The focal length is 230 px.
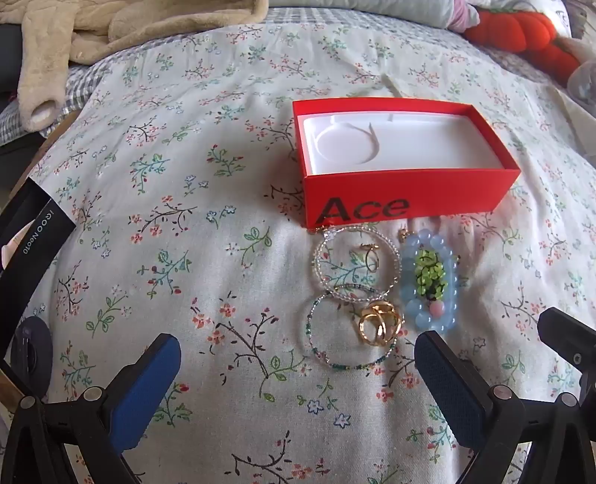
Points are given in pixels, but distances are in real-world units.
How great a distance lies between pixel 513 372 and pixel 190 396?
0.708ft

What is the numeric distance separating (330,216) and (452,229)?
106mm

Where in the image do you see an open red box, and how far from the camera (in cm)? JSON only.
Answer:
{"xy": [409, 194], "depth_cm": 18.4}

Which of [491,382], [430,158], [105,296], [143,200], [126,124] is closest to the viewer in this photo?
[491,382]

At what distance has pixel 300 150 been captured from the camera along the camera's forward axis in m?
0.18

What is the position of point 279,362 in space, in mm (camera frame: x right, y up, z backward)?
(-12, -68, -157)

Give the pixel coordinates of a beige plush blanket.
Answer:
(93,29)

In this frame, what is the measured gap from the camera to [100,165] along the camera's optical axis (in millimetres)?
251

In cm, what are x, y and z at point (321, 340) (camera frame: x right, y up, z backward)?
(1.4, -5.6, -16.6)

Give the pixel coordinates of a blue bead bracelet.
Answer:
(447, 282)

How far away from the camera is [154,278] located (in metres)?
0.18

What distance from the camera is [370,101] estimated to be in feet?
0.68

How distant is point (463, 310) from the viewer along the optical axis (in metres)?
0.17

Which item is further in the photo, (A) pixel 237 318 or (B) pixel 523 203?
(B) pixel 523 203

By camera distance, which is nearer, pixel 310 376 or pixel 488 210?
pixel 310 376

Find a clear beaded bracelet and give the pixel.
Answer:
[320,268]

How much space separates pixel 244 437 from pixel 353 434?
0.06 meters

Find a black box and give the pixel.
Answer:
[33,231]

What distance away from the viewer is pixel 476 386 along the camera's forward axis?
6.2 centimetres

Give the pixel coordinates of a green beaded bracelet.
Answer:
(317,350)

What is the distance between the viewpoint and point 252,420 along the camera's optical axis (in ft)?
0.45

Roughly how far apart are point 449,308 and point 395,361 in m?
0.06

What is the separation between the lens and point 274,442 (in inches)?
5.10
